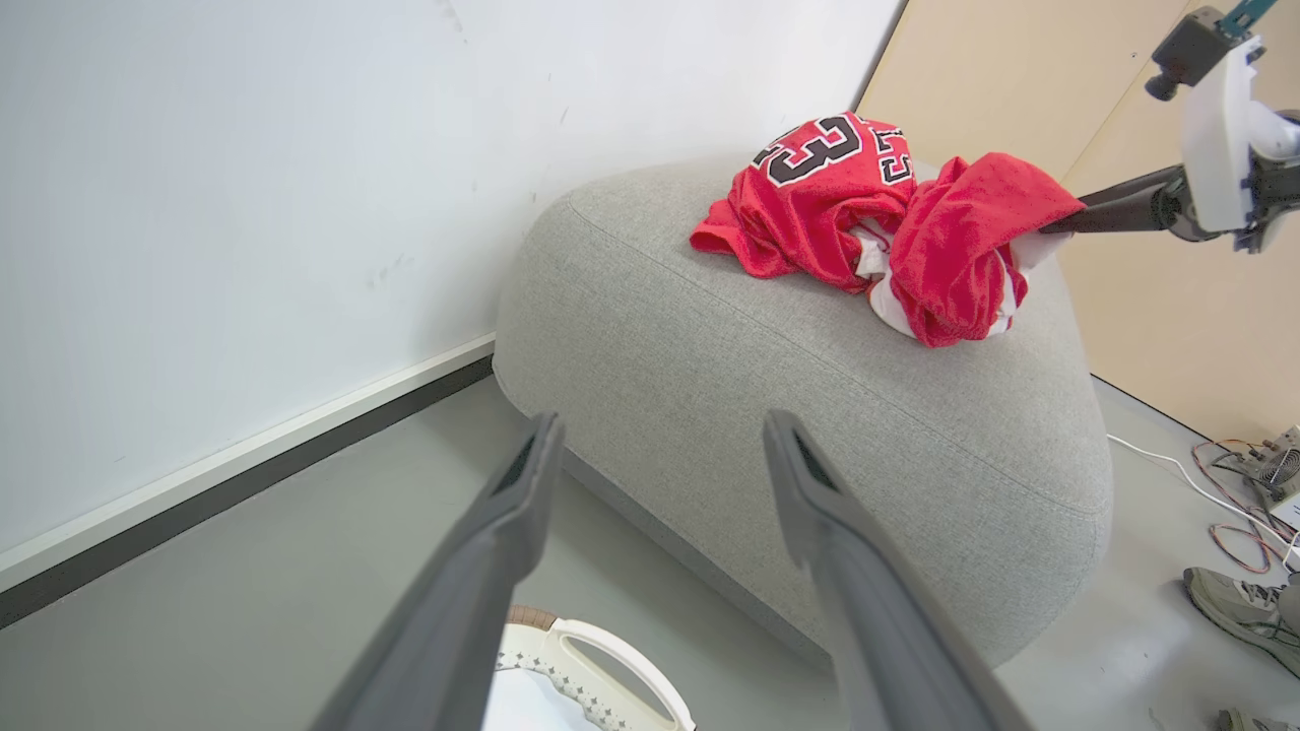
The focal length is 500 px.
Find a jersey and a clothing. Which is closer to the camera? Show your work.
Jersey: pixel (824, 181), depth ≈ 37.7 cm
Clothing: pixel (936, 242), depth ≈ 32.8 cm
Depths: 32.8 < 37.7
Closer: clothing
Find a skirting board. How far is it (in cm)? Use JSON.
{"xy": [223, 468], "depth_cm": 43.4}
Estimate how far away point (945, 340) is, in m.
0.374
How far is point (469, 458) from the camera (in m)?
0.602
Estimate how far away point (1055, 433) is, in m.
0.359
